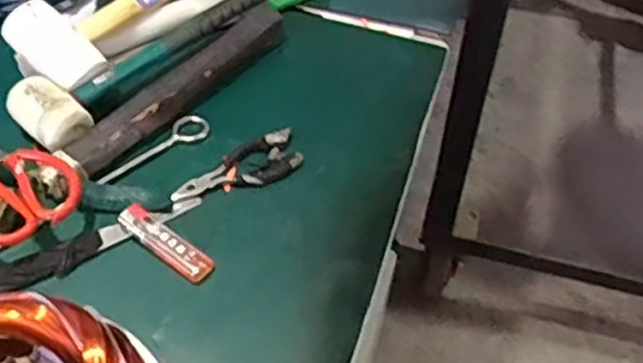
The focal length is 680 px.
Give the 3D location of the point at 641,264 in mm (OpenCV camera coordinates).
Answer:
(661, 172, 1405)

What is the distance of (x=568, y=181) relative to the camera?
4.788 ft

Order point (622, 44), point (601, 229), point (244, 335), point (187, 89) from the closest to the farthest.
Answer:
point (244, 335) < point (187, 89) < point (601, 229) < point (622, 44)

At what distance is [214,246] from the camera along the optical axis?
54.5cm

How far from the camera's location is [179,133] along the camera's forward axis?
621mm

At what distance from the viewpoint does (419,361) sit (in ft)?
4.067

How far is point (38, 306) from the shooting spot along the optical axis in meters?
0.313

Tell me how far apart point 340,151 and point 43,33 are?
11.53 inches

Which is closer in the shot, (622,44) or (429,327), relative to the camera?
(429,327)

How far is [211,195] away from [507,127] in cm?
120.2

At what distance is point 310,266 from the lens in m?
0.532

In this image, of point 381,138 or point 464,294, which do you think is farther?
point 464,294

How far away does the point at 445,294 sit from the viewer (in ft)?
4.378

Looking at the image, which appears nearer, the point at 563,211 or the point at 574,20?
the point at 563,211

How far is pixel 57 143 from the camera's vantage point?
1.871 ft

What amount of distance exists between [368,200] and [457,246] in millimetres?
727

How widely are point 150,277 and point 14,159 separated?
0.152 m

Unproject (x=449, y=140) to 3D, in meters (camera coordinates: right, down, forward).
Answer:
(0.203, -0.064, 1.079)

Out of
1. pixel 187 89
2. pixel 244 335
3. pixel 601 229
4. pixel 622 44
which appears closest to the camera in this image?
pixel 244 335

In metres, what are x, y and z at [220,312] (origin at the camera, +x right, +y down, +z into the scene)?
(-0.076, 0.098, 0.510)

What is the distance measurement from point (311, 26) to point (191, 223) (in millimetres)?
269

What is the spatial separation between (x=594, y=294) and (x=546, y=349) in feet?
0.501

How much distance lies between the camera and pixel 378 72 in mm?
675
